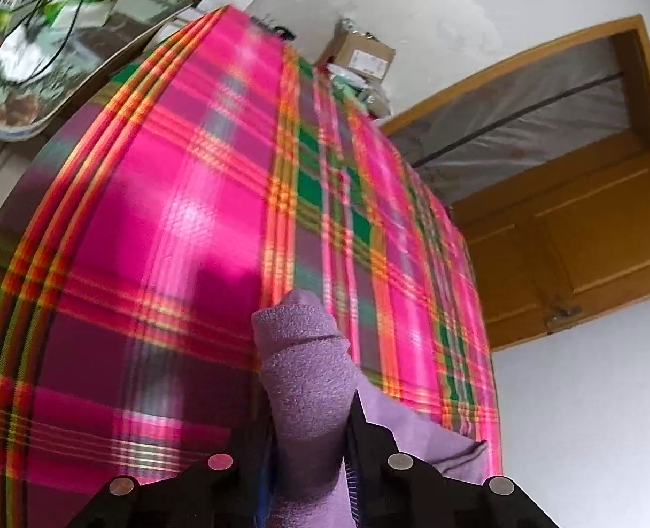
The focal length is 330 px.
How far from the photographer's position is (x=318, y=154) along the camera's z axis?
1.167 feet

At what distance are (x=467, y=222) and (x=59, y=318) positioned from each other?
2018 mm

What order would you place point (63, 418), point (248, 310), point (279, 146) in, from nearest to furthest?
point (63, 418)
point (248, 310)
point (279, 146)

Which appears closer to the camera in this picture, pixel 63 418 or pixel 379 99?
pixel 63 418

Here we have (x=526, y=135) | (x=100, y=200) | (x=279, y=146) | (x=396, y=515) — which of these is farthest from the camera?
(x=526, y=135)

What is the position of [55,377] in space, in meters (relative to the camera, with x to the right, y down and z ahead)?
(-0.113, 0.043, 0.097)

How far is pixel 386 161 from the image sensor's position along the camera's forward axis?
543 millimetres

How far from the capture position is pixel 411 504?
5.7 cm

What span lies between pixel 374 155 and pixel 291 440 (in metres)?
0.48

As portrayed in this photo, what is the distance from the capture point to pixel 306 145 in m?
0.34

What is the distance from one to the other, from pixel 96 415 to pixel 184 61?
292 mm

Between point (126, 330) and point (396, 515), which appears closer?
point (396, 515)

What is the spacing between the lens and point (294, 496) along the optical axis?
0.08 m

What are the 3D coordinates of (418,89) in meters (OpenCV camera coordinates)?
(0.396, -0.755, 1.224)

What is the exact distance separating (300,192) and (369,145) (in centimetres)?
26.8

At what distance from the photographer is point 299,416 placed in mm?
95

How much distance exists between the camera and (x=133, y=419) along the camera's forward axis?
0.12m

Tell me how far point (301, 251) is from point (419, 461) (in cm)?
20.4

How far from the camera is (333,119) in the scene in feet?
1.46

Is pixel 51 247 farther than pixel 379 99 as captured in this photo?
No

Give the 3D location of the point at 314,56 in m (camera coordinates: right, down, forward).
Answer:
(-0.037, -0.844, 1.140)

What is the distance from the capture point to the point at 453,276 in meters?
0.59

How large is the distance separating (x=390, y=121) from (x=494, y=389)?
119.2 cm
